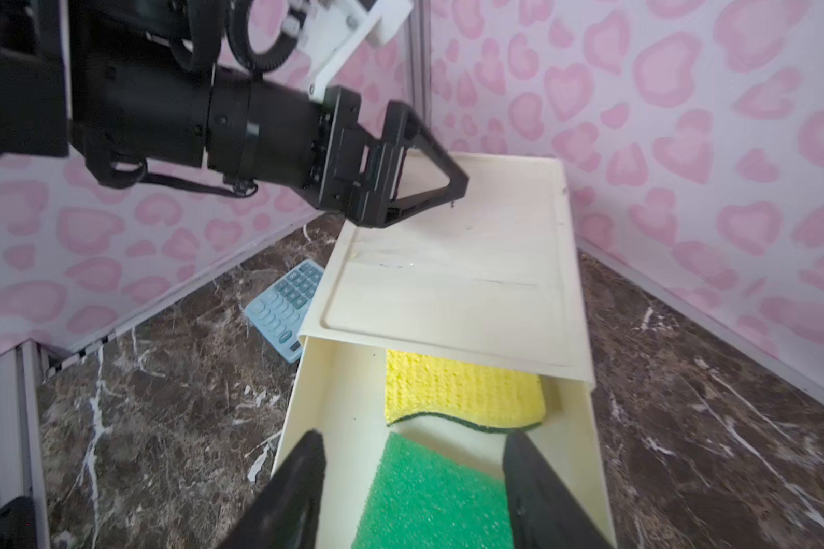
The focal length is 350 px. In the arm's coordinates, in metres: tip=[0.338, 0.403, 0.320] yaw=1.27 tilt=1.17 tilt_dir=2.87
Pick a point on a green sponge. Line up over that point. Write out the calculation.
Green sponge: pixel (429, 502)
Going straight down, the gripper lands at: (429, 515)
Error right in the image: about -0.001 m
Error up in the image: about 0.006 m
Image right, in the arm's axes = (cos(yaw), sin(yaw)) = (cos(1.27), sin(1.27)) = (0.296, 0.955)
Image up, in the arm's axes = (-sin(yaw), cos(yaw)) = (-0.955, 0.296)
Move = error right * image right + error up * image up = -0.001 * (0.296, 0.955) + 0.006 * (-0.955, 0.296) = (-0.006, 0.001) m
Goal = tip + move = (0.338, 0.403) + (-0.006, 0.001) = (0.332, 0.404) m
Length of the move = sqrt((-0.006)^2 + 0.001^2) = 0.006 m
Lined up already (within 0.02 m)? 0.006 < 0.02, so yes
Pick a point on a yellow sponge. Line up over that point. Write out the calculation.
Yellow sponge: pixel (462, 390)
Going straight down, the gripper lands at: (429, 515)
Error right in the image: about 0.024 m
Error up in the image: about 0.066 m
Image right, in the arm's axes = (cos(yaw), sin(yaw)) = (cos(1.27), sin(1.27)) = (0.296, 0.955)
Image up, in the arm's axes = (-sin(yaw), cos(yaw)) = (-0.955, 0.296)
Move = error right * image right + error up * image up = 0.024 * (0.296, 0.955) + 0.066 * (-0.955, 0.296) = (-0.056, 0.042) m
Goal = tip + move = (0.338, 0.403) + (-0.056, 0.042) = (0.282, 0.445) m
Length of the move = sqrt((-0.056)^2 + 0.042^2) = 0.070 m
Lined up already (within 0.02 m)? 0.070 >= 0.02, so no
